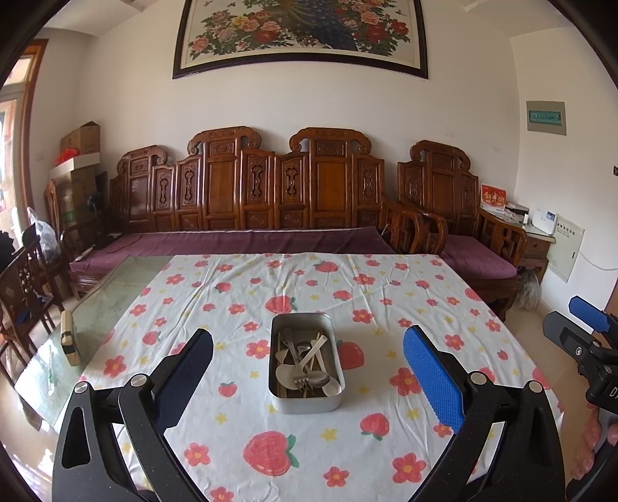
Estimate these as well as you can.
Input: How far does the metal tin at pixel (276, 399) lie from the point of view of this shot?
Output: 31.5 cm
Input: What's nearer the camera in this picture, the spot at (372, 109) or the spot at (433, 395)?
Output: the spot at (433, 395)
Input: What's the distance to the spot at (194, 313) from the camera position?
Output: 55.9 cm
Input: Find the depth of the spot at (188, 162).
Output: 137.1 cm
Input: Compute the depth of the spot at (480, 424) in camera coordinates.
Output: 4.3 cm
